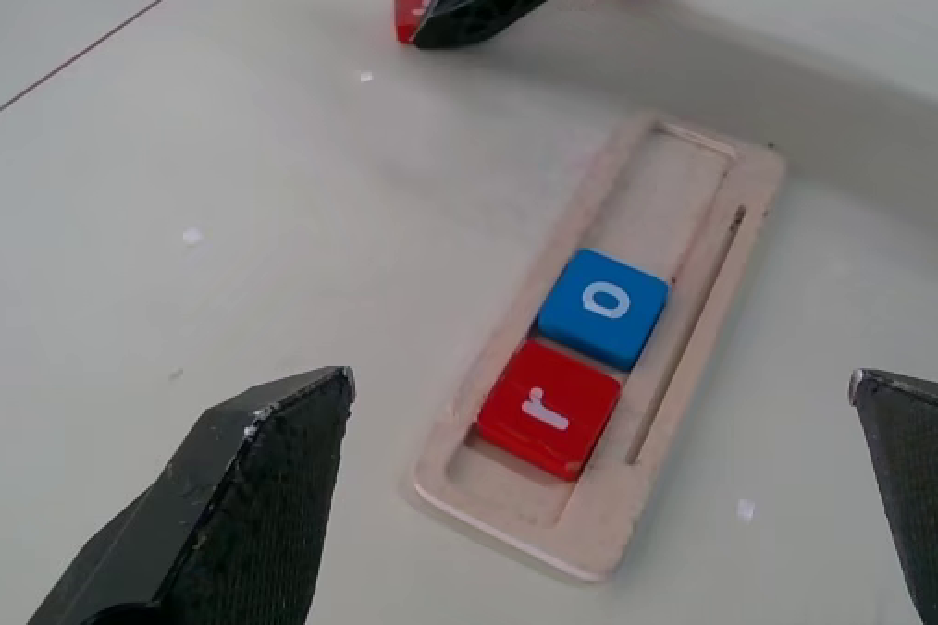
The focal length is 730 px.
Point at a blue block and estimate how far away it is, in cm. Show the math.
Position in the image: (602, 309)
Edge pixels: (555, 286), (651, 330)
Size in pixels = √((651 - 555)² + (330 - 286)²) = 106 px
Physical size ≈ 3.1 cm
Depth = focal length × physical size / size in pixels = 730 × 3.1 / 106 = 21.3 cm
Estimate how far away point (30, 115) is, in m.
0.251
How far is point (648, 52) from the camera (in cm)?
29.1
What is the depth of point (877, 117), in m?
0.282
